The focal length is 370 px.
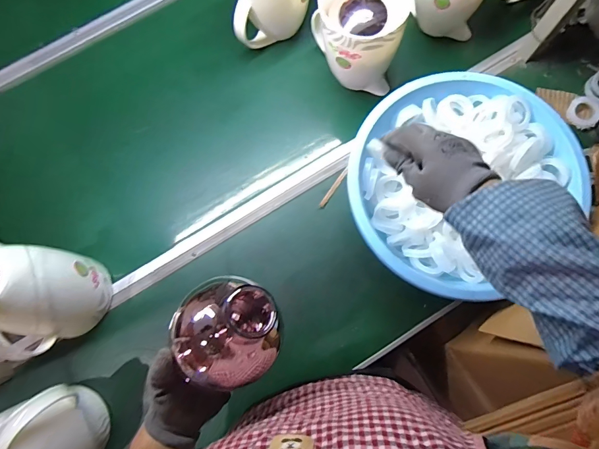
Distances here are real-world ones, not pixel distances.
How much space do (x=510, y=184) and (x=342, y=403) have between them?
0.904ft

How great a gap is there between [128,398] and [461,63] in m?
1.00

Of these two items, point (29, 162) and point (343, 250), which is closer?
point (343, 250)

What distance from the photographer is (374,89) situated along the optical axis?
778 mm

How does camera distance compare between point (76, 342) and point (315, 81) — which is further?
point (315, 81)

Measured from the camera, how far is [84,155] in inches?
36.27

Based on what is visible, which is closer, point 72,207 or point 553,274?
point 553,274

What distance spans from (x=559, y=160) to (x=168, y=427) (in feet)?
2.28

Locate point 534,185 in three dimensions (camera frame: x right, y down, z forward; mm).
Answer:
(225, -37, 345)

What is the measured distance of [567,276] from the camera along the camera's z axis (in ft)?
0.98

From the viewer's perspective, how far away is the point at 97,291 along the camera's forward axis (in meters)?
0.67

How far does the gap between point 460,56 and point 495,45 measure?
79 millimetres

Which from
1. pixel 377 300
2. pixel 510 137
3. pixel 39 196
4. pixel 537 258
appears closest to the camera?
pixel 537 258

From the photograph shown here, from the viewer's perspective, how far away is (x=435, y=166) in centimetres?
36.5

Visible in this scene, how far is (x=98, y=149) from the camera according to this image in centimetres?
90.1

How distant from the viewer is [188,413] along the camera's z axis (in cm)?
45.5

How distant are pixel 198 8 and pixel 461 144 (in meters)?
0.79

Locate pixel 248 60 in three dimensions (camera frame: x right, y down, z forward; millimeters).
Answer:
(-109, -352, 802)

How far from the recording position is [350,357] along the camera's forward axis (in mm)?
667

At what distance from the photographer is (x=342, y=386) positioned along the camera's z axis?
44.8cm

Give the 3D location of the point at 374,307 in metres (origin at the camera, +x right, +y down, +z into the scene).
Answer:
(0.141, 0.155, 0.683)

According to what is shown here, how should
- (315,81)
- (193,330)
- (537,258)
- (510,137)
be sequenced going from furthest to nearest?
(315,81) > (510,137) > (193,330) > (537,258)

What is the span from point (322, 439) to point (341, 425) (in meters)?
0.02
